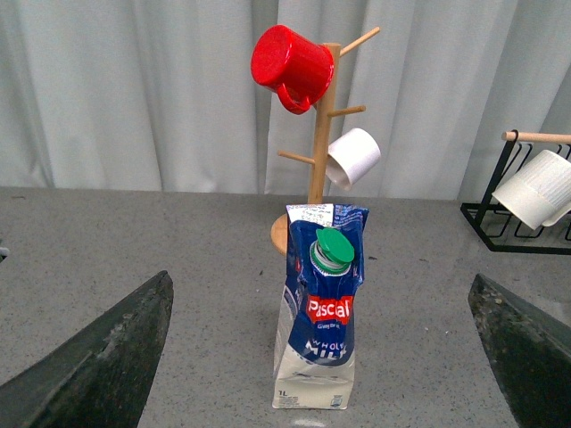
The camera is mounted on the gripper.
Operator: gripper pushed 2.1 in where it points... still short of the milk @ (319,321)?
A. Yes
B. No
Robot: A
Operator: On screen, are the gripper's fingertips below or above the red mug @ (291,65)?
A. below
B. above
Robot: A
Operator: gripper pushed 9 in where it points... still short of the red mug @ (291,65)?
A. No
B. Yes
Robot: B
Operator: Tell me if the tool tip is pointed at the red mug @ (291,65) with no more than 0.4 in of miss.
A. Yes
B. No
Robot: B
